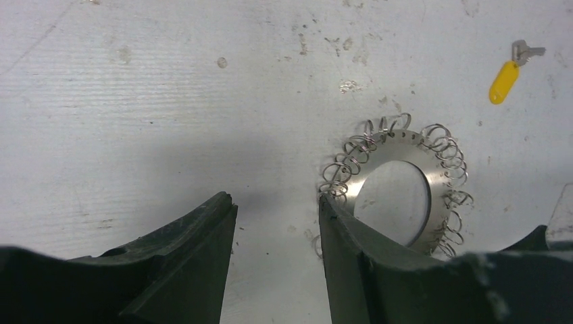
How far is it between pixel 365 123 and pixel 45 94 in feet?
0.711

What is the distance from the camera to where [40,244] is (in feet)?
0.557

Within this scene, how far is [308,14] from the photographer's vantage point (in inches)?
8.37

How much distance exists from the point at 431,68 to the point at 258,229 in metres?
0.207

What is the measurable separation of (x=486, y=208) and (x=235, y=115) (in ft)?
0.938

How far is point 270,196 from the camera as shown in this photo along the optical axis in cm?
21.9

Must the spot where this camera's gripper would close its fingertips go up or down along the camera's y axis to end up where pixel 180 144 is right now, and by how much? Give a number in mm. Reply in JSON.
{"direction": "up", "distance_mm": 31}

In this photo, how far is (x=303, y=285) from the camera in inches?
9.43

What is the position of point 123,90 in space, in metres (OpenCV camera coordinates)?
(-0.098, -0.046, 0.176)

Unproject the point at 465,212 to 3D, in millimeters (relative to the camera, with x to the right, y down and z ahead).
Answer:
(187, 48, 300)

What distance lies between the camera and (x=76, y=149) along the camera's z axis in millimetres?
171

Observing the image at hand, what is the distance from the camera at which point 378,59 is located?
0.239m

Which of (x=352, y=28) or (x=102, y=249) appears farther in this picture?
(x=352, y=28)

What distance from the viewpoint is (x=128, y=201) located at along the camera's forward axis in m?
0.184

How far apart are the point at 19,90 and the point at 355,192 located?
0.231 metres

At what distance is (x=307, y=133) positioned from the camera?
22.4cm

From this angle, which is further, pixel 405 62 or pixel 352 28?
pixel 405 62

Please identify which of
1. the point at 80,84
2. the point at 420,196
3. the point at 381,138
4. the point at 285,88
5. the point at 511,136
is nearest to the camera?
the point at 80,84

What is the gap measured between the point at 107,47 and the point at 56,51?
2.5 cm

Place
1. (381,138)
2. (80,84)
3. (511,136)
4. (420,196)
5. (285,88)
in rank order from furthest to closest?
1. (511,136)
2. (420,196)
3. (381,138)
4. (285,88)
5. (80,84)

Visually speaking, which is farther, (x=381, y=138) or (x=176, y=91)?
(x=381, y=138)

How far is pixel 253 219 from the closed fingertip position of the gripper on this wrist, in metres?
0.073

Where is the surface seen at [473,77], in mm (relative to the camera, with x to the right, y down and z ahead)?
(183, -85, 281)

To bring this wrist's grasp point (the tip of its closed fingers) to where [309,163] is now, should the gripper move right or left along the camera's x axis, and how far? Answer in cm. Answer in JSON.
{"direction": "right", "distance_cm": 2.4}

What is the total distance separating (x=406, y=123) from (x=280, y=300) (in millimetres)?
184

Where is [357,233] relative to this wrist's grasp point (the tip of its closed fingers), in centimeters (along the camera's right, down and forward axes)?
(2.8, 0.4, -5.8)

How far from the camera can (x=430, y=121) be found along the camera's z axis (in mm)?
267
